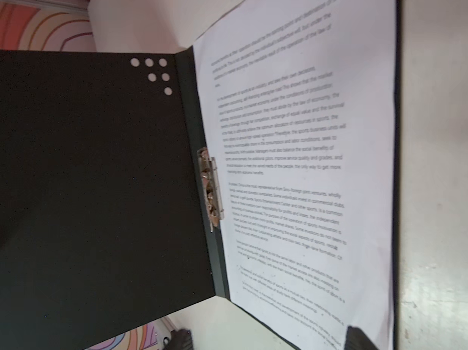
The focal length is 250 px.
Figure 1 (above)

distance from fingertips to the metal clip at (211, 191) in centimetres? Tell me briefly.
Approximately 24.1 cm.
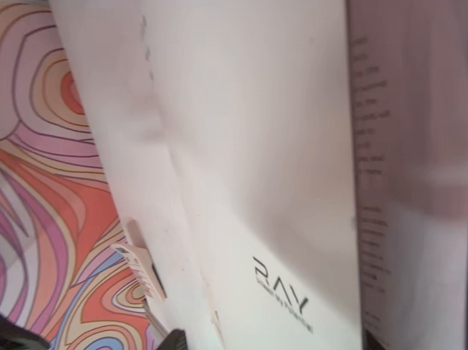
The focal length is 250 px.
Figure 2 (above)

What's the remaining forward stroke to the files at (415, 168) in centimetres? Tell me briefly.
Something like 4.9 cm.
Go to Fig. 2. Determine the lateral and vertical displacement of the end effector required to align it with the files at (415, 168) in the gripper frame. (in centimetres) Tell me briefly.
About 7.1 cm right and 4.6 cm up.
